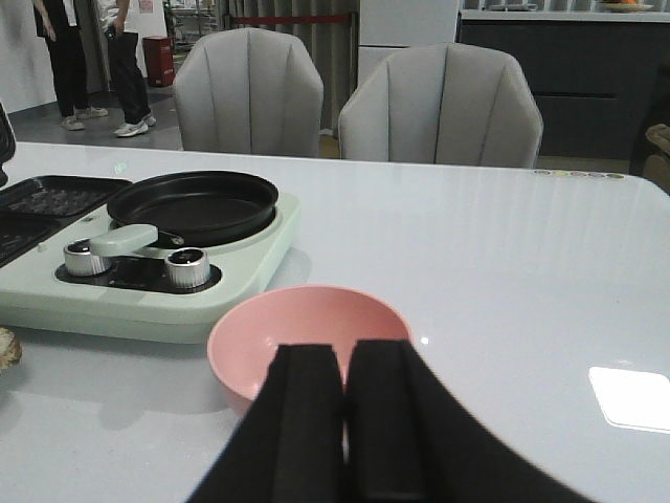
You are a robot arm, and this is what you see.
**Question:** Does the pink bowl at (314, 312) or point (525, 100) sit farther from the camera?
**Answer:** Point (525, 100)

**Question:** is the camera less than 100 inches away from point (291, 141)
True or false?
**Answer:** True

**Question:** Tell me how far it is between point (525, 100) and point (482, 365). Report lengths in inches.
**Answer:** 36.1 inches

